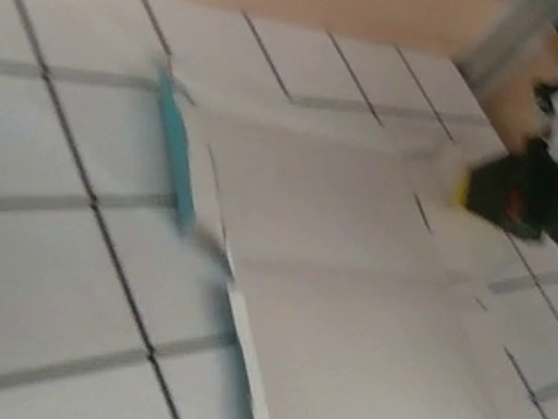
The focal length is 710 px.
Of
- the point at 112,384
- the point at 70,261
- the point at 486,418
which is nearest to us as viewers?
the point at 112,384

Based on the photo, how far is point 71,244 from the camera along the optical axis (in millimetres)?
404

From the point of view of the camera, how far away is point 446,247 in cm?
59.1

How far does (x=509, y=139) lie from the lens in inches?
31.80

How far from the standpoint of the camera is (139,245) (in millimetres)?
427

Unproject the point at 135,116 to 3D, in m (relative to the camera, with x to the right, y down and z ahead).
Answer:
(-0.093, -0.061, 0.491)

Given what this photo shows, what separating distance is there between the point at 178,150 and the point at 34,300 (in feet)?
0.505

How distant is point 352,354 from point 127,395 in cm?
15.9

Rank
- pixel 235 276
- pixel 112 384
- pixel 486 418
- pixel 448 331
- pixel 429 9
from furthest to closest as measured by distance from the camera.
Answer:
pixel 429 9 → pixel 448 331 → pixel 486 418 → pixel 235 276 → pixel 112 384

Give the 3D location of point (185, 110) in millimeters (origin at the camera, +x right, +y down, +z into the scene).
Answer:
(-64, -69, 520)

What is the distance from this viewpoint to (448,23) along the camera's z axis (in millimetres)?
766

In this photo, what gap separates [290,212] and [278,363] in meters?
0.129

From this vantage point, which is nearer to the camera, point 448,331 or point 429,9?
point 448,331

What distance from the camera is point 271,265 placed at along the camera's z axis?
472 mm

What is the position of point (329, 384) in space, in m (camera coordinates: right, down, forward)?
(0.032, 0.110, 0.434)

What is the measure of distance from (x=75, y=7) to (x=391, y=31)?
33.7 cm

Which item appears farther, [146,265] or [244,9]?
[244,9]

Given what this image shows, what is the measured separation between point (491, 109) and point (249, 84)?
36.5 cm

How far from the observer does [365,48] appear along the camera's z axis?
0.725m

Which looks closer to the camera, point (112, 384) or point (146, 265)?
point (112, 384)

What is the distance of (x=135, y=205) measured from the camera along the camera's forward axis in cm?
44.4

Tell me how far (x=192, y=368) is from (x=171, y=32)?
28.4 centimetres

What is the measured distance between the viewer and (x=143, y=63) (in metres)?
0.527
